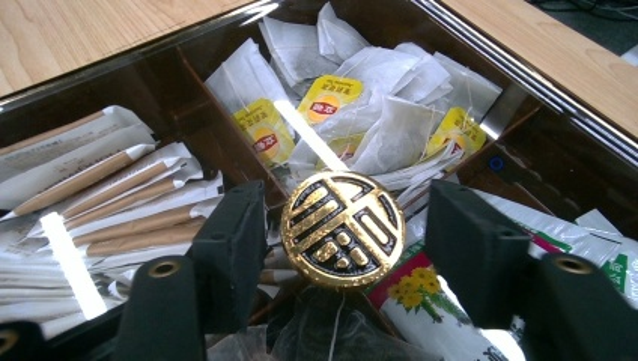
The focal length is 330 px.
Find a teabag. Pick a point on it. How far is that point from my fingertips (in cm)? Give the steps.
Where the fingertips would meet: at (344, 199), depth ≈ 11.2 cm
Teabag: at (342, 41), depth ≈ 18.4 cm
Ahead = object depth - fingertip depth = 18.4 - 11.2 = 7.2 cm
Right of the fingertips ≈ 0.5 cm
Down from the fingertips ≈ -8.5 cm
Distance = √(ahead² + right² + down²) = √(7.2² + 0.5² + (-8.5)²) = 11.2 cm
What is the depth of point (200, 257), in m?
0.067
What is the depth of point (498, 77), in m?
0.162
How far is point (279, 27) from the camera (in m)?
0.174
